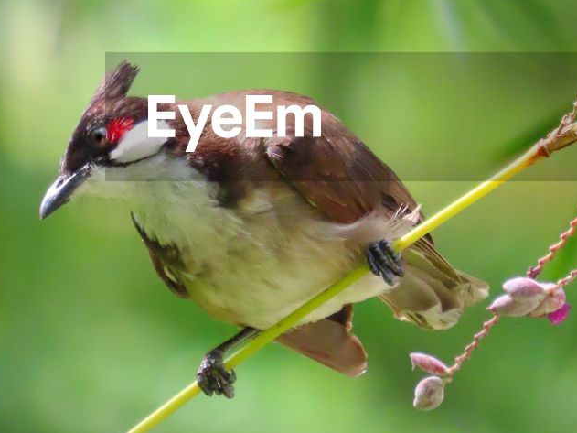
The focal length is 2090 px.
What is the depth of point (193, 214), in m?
0.675
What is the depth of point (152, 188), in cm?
67.2
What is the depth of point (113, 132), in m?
0.632
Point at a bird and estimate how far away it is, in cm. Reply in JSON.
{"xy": [261, 219], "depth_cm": 67.7}
